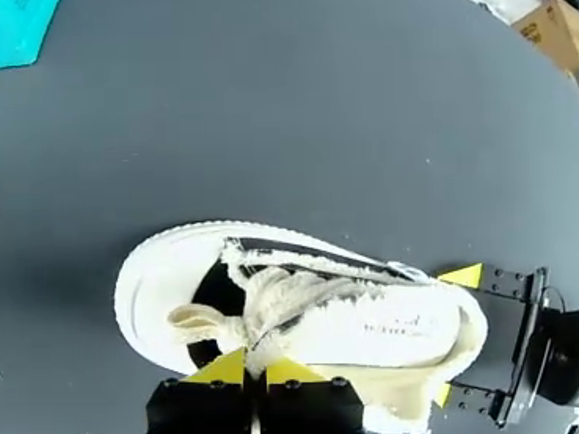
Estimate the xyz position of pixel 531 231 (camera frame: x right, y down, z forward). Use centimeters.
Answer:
(28.2, 1.3, 31.0)

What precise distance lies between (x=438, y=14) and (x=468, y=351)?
1.145 feet

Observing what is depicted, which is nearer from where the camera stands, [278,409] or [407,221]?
[278,409]

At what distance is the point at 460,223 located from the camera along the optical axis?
27.4 centimetres

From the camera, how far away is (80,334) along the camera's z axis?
7.13 inches

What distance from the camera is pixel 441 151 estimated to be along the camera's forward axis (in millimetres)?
275

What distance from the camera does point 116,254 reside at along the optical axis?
7.64 inches

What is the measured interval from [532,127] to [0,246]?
0.562m

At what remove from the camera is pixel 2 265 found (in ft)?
0.549

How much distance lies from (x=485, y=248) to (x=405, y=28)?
0.230m

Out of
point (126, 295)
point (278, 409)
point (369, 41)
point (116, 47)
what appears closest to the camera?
point (278, 409)

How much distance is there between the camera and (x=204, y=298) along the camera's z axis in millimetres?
187

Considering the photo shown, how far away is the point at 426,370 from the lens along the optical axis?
0.690 ft

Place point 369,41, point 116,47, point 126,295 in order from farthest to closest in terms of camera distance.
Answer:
point 369,41 > point 116,47 > point 126,295

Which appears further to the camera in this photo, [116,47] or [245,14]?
[245,14]

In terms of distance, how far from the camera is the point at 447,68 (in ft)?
0.960

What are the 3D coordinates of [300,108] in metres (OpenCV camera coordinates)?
(0.009, -0.081, 0.239)

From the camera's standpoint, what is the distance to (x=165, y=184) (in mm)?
208

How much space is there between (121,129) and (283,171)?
11.8 centimetres

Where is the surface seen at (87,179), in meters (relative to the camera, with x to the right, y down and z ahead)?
(-0.135, -0.027, 0.193)

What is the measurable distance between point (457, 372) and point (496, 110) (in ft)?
0.913

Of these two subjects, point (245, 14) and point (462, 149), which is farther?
point (462, 149)

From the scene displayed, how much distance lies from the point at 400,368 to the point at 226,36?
283 mm
